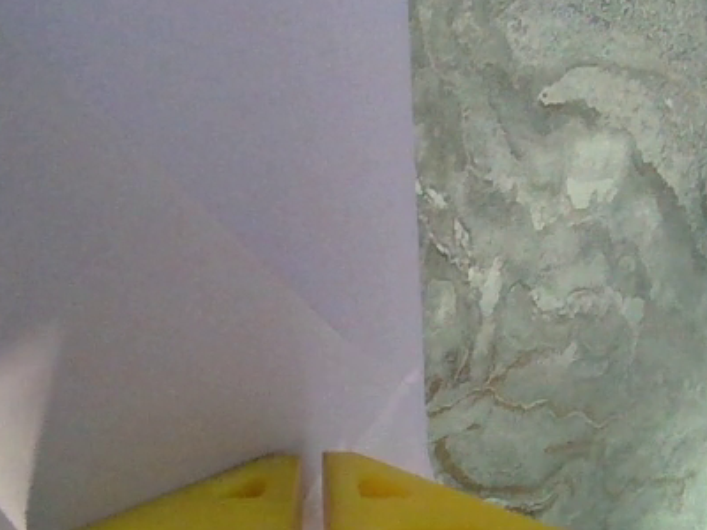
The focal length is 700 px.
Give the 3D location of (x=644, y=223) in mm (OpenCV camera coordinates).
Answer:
(64, -9, 158)

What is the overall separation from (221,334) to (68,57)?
0.04 m

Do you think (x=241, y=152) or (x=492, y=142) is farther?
(x=492, y=142)

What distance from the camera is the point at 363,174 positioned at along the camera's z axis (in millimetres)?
92

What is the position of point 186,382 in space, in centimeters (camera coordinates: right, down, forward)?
(-1.9, 1.4, 8.0)

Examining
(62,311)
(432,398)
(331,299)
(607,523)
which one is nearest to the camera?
(62,311)

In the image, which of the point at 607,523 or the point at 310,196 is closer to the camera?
the point at 310,196

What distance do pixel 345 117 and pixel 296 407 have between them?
39 mm

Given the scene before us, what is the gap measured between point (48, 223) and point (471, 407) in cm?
8.3

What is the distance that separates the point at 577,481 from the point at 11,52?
0.15 m

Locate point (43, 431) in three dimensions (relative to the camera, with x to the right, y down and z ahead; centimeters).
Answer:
(-3.2, 1.7, 6.9)

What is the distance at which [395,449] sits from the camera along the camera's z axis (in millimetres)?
111

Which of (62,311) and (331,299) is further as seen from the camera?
(331,299)

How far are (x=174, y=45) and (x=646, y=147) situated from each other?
0.11 meters

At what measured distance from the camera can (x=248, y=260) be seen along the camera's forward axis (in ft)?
0.27

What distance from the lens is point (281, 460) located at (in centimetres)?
8.7

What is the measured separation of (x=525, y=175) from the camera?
0.393ft

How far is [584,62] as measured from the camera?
125 mm

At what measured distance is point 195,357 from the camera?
8.0cm

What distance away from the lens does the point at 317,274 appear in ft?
0.30

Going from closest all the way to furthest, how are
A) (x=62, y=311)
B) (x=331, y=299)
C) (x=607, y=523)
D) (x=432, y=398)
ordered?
(x=62, y=311)
(x=331, y=299)
(x=432, y=398)
(x=607, y=523)

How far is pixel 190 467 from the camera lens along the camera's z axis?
8.4cm
